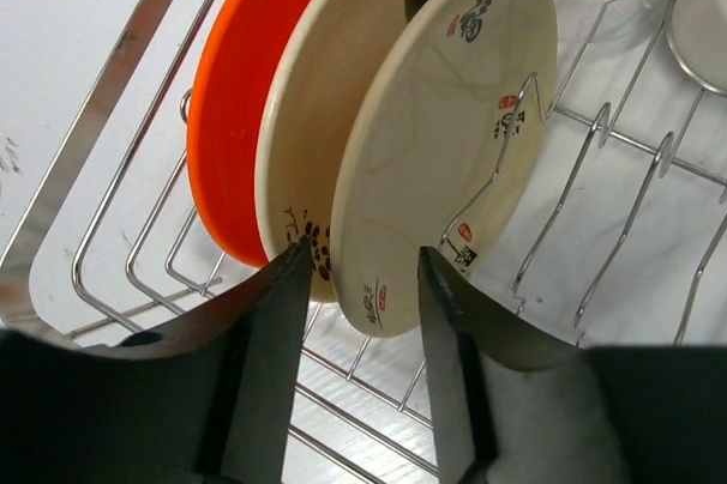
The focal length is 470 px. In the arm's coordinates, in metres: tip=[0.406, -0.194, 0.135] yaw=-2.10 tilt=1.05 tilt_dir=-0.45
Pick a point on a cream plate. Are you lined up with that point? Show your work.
Cream plate: pixel (425, 141)
Spot straight below the gripper: (363, 255)
Error right in the image ≈ 0.019 m
Error up in the image ≈ 0.043 m
Image right, in the arm's axes = (cos(yaw), sin(yaw)) = (cos(-2.10), sin(-2.10)) = (-0.505, -0.863)
Image up, in the arm's axes = (-sin(yaw), cos(yaw)) = (0.863, -0.505)
Move = error right × image right + error up × image up = 0.019 × (-0.505, -0.863) + 0.043 × (0.863, -0.505) = (0.028, -0.038) m
Target = tip + move = (0.406, -0.194) + (0.028, -0.038) = (0.434, -0.232) m
Length of the move = √(0.028² + (-0.038)²) = 0.047 m
Lined up (within 0.02 m)? 0.047 ≥ 0.02, so no
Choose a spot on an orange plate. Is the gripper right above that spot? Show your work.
Orange plate: pixel (262, 10)
Spot straight below the gripper: (363, 255)
Error right in the image ≈ -0.025 m
Error up in the image ≈ 0.069 m
Image right, in the arm's axes = (cos(yaw), sin(yaw)) = (cos(-2.10), sin(-2.10)) = (-0.505, -0.863)
Image up, in the arm's axes = (-sin(yaw), cos(yaw)) = (0.863, -0.505)
Move = error right × image right + error up × image up = -0.025 × (-0.505, -0.863) + 0.069 × (0.863, -0.505) = (0.072, -0.013) m
Target = tip + move = (0.406, -0.194) + (0.072, -0.013) = (0.478, -0.207) m
Length of the move = √(0.072² + (-0.013)²) = 0.073 m
Lined up (within 0.02 m)? 0.073 ≥ 0.02, so no
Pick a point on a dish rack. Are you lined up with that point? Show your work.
Dish rack: pixel (361, 411)
Spot straight below the gripper: (363, 255)
Error right in the image ≈ -0.022 m
Error up in the image ≈ -0.081 m
Image right, in the arm's axes = (cos(yaw), sin(yaw)) = (cos(-2.10), sin(-2.10)) = (-0.505, -0.863)
Image up, in the arm's axes = (-sin(yaw), cos(yaw)) = (0.863, -0.505)
Move = error right × image right + error up × image up = -0.022 × (-0.505, -0.863) + (-0.081) × (0.863, -0.505) = (-0.059, 0.060) m
Target = tip + move = (0.406, -0.194) + (-0.059, 0.060) = (0.347, -0.134) m
Length of the move = √((-0.059)² + 0.060²) = 0.084 m
Lined up (within 0.02 m)? 0.084 ≥ 0.02, so no
